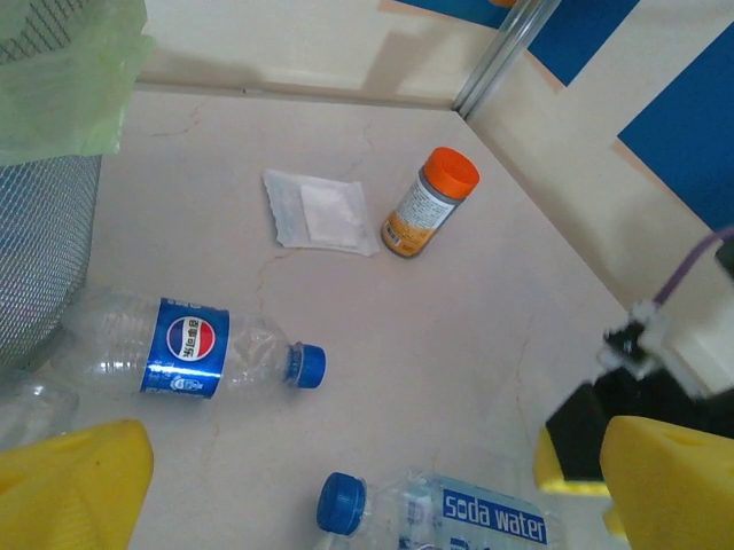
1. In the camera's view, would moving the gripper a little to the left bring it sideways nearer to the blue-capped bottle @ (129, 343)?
Yes
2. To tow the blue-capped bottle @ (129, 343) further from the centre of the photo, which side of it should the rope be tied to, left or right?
Left
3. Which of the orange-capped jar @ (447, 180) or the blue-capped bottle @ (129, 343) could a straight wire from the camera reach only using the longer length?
The orange-capped jar
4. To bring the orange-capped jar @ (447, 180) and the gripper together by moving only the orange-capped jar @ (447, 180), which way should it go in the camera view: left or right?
Left
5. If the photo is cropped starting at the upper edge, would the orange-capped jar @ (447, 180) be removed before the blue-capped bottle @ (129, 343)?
Yes
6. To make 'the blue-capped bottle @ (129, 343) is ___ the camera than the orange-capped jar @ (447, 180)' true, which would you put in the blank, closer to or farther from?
Closer to
